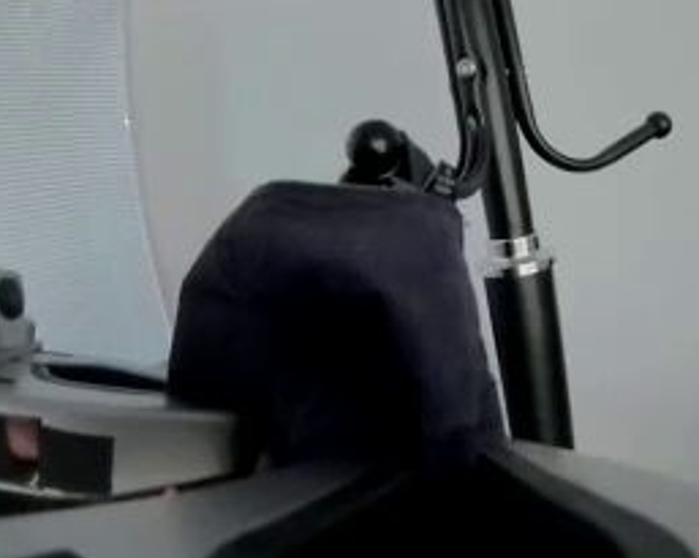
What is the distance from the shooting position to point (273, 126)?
1.373 metres

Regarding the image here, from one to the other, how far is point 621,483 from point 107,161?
1858 mm

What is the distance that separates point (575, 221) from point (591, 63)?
1.097 feet

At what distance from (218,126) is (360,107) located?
2.435 ft

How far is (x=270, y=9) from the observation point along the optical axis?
126.6 cm

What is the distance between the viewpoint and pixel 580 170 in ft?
0.803

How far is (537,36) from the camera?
71.3 centimetres

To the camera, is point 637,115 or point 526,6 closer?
point 637,115

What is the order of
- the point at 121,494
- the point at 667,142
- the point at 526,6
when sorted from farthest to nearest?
1. the point at 526,6
2. the point at 667,142
3. the point at 121,494

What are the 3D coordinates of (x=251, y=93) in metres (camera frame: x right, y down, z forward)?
(-0.372, -0.652, 1.413)

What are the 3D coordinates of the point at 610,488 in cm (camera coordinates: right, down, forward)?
(4.9, 4.3, 6.6)

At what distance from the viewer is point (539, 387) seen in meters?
0.257

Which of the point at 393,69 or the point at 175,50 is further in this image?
the point at 175,50

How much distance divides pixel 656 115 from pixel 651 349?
2.258 ft

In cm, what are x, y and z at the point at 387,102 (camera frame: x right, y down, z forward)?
(8.9, -47.1, 103.4)

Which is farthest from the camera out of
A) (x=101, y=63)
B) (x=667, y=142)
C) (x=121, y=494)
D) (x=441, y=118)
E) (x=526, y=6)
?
(x=101, y=63)

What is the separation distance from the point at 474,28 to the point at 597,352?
820 mm

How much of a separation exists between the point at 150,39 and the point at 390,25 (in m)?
1.194

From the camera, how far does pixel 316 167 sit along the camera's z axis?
1.276m

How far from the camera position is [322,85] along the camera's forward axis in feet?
3.875

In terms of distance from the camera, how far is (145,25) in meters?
1.560

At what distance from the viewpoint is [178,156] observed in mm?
1677

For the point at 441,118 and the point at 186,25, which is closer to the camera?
the point at 441,118
